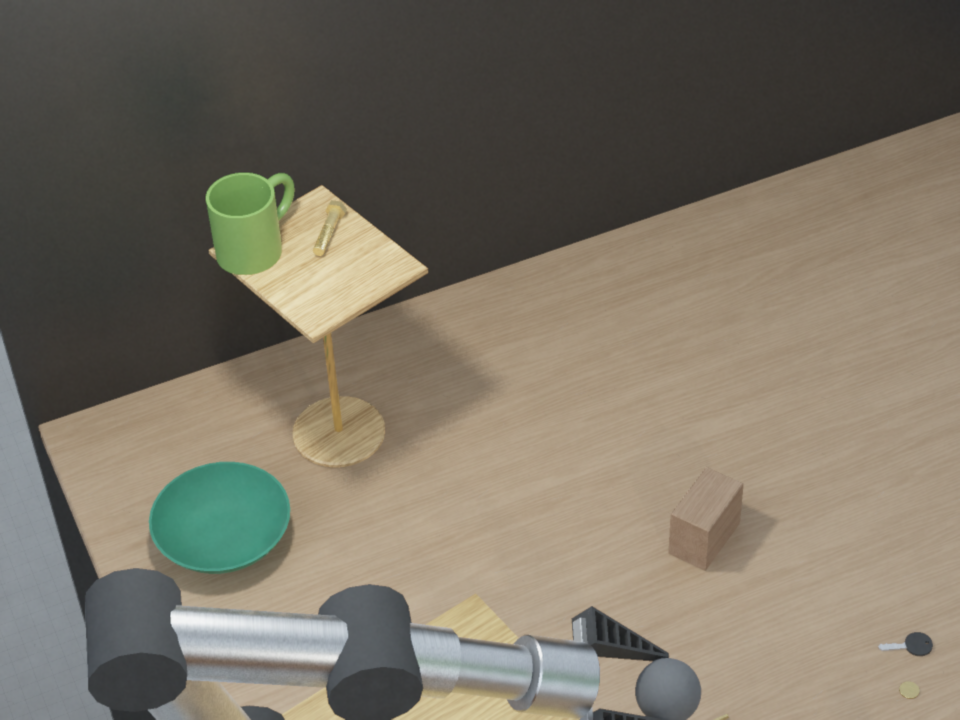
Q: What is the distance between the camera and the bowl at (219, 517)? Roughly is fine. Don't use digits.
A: Two hundred fifteen centimetres
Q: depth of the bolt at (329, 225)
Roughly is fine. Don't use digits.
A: Two hundred six centimetres
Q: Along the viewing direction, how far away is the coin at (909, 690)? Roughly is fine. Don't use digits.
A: One hundred ninety-eight centimetres
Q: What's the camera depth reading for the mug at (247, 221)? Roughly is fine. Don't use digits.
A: One hundred ninety-eight centimetres
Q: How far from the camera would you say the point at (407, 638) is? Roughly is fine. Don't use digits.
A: One hundred sixty-five centimetres
